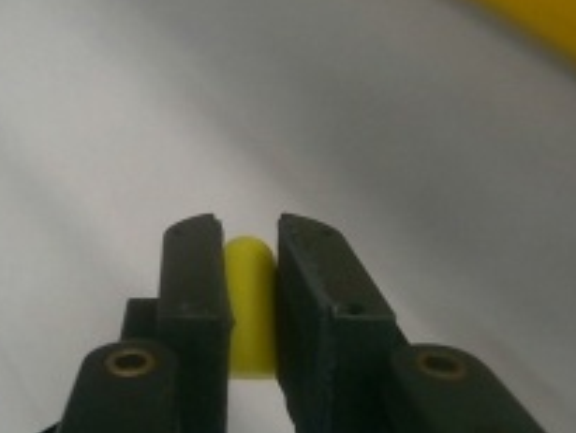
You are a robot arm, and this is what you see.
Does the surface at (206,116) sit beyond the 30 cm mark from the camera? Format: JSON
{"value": false}

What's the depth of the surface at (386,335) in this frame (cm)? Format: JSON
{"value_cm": 7.6}

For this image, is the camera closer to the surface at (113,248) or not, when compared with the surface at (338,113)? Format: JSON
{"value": true}

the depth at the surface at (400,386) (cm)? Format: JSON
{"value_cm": 6.9}

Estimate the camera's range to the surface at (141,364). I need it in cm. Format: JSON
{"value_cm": 6.9}

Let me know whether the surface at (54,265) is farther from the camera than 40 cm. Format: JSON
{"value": false}

